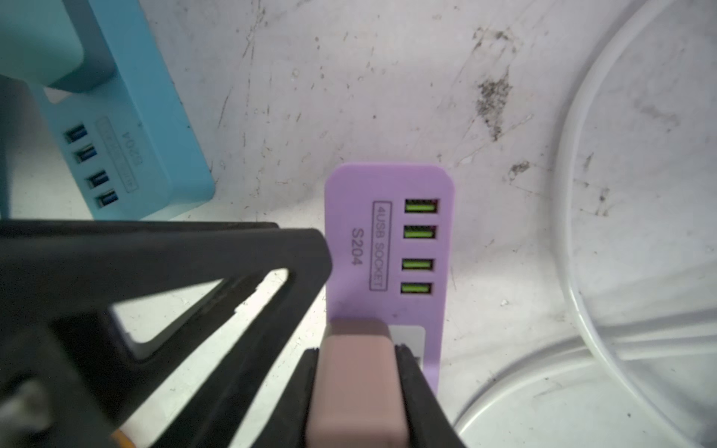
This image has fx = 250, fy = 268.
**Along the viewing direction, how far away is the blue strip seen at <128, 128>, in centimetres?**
11.7 cm.

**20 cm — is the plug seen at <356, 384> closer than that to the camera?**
Yes.

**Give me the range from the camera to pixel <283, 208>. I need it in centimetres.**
14.6 cm from the camera.

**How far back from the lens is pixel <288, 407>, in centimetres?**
The camera is 6.8 cm from pixel <288, 407>.

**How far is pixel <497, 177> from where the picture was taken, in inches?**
Around 5.1 in.

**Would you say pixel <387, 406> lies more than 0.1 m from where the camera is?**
No.

